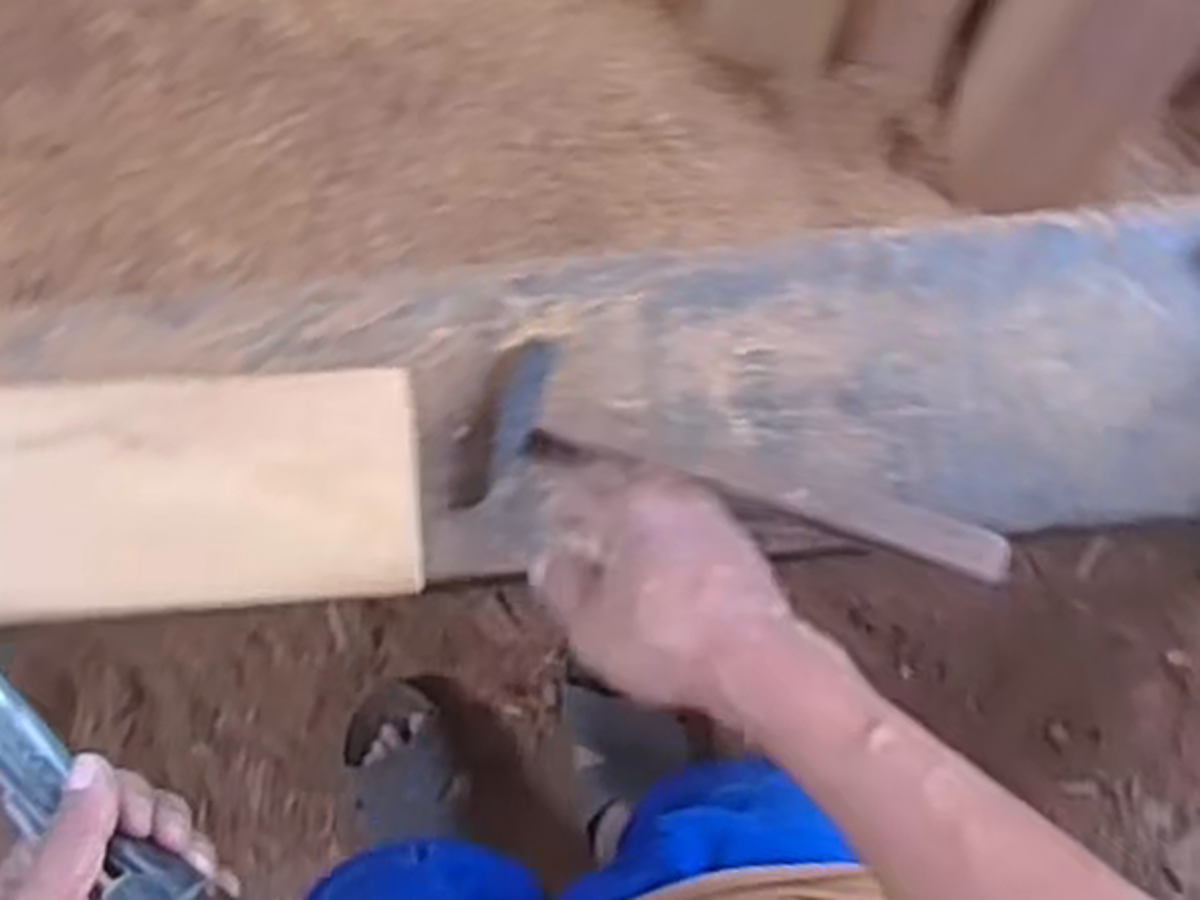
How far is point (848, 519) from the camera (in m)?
0.757
